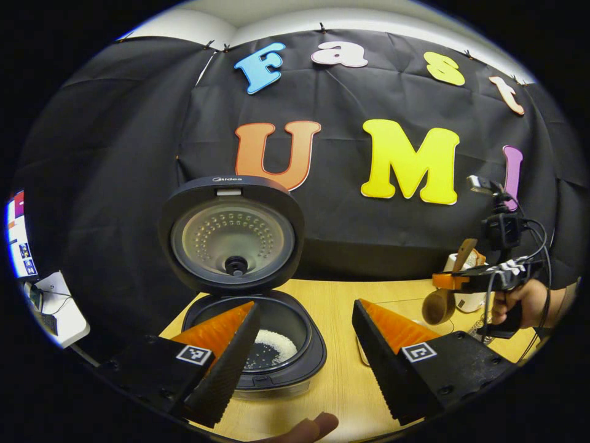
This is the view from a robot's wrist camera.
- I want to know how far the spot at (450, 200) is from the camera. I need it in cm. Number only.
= 47.0
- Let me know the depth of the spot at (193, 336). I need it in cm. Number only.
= 8.4
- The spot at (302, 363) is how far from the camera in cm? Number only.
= 18.2
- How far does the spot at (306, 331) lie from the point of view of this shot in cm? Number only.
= 24.4
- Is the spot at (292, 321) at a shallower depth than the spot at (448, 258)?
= yes
